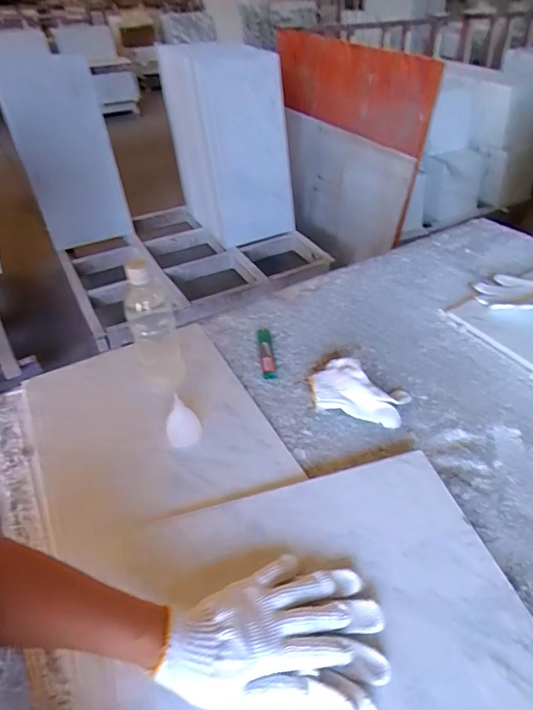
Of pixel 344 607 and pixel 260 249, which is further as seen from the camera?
pixel 260 249

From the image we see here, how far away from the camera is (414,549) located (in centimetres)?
49.2

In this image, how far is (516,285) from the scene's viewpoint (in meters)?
0.87

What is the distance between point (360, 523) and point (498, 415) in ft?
0.96

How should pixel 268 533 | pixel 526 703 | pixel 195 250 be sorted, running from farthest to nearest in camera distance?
pixel 195 250 → pixel 268 533 → pixel 526 703

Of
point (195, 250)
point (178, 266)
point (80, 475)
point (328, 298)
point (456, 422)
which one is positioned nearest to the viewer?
point (80, 475)

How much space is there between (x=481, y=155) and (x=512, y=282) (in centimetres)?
201.4

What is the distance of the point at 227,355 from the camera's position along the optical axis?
0.76 metres

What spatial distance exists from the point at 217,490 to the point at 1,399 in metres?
0.40

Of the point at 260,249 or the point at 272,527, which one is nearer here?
the point at 272,527

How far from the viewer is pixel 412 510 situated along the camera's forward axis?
52.2cm

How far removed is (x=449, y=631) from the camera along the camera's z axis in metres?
0.43

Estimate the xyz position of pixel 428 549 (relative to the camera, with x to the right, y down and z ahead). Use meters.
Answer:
(0.180, 0.215, 0.492)

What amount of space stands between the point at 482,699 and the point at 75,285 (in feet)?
7.46

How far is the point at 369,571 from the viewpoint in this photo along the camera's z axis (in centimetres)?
47.5

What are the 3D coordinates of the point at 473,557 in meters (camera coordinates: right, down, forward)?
(0.226, 0.221, 0.486)

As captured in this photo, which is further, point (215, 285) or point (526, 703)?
point (215, 285)

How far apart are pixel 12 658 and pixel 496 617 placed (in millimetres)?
1213

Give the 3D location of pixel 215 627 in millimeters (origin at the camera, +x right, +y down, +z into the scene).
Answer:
(-45, 242, 394)

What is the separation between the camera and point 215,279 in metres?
2.33

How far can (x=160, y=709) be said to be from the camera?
392mm

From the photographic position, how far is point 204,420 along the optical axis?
64.5 centimetres

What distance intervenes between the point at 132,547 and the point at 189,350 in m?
0.35
